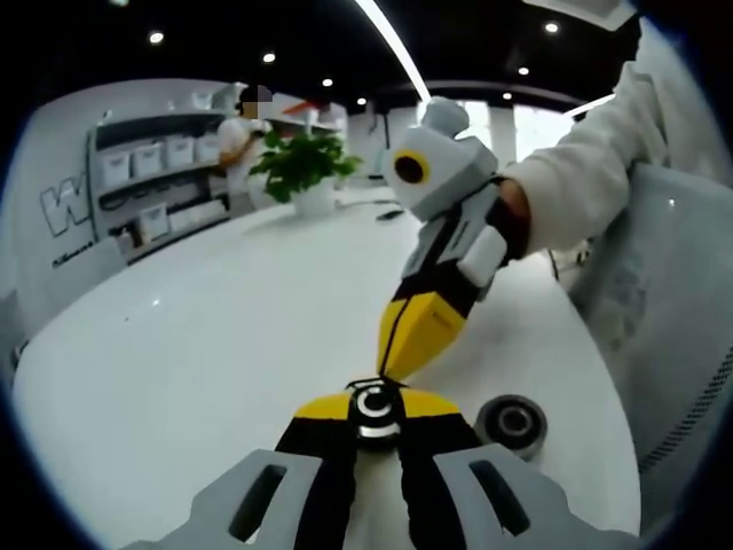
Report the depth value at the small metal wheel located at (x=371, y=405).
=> 0.116 m
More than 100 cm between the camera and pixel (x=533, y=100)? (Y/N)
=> Y
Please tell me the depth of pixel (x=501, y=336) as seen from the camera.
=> 0.181 m
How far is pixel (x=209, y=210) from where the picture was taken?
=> 2.021 m
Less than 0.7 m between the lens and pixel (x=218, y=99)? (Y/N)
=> N
